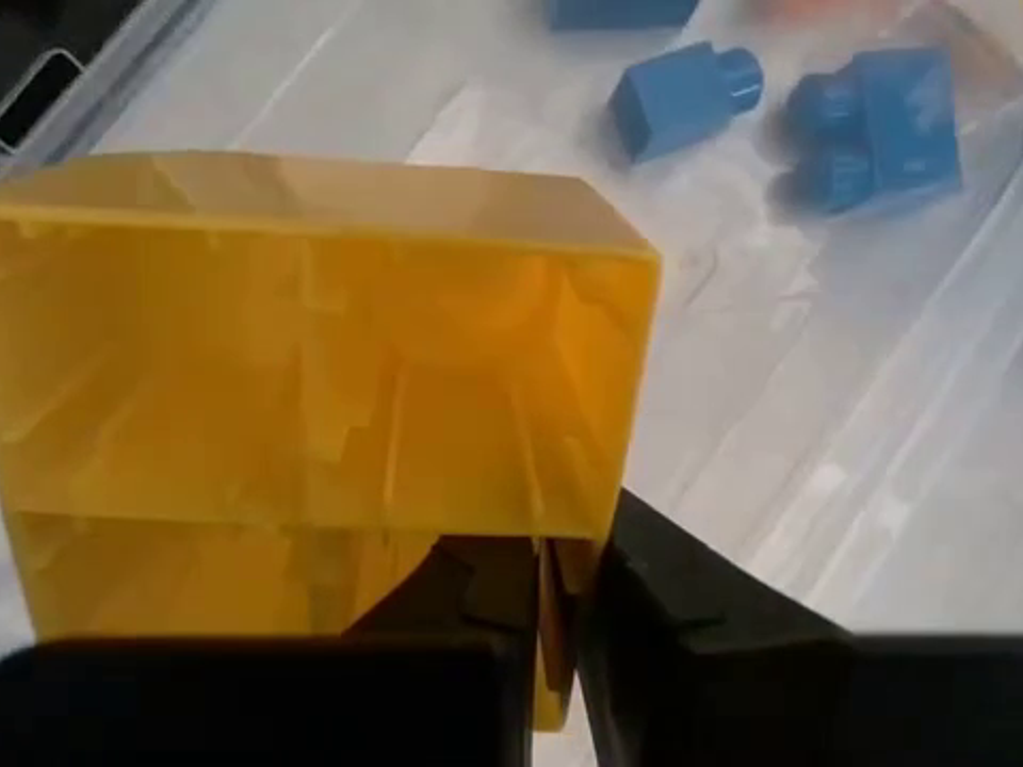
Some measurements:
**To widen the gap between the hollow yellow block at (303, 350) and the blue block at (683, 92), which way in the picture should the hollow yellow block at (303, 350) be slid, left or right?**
left

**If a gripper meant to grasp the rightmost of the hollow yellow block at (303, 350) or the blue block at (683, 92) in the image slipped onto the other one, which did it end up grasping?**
the hollow yellow block

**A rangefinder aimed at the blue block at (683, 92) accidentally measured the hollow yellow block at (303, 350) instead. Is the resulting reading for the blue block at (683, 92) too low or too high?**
too low

